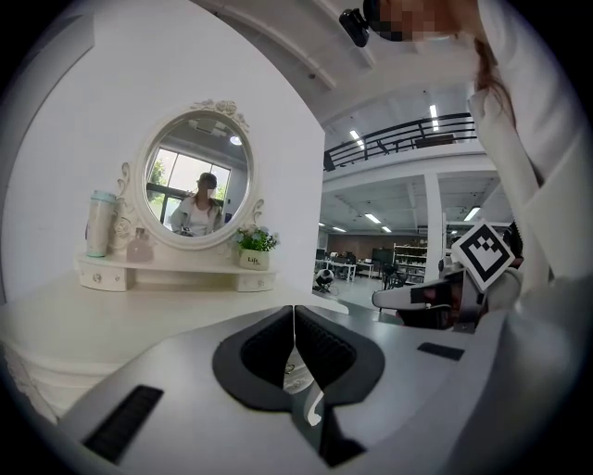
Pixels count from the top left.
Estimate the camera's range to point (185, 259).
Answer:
Point (185, 259) sits about 45.4 cm away.
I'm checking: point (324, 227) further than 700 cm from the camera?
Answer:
Nope
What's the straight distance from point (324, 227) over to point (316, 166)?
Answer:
Approximately 406.6 cm.
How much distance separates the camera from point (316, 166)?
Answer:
102.2 cm, roughly.
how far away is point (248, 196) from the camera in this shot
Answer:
Depth: 61.5 cm.
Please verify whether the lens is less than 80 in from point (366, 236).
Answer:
Nope
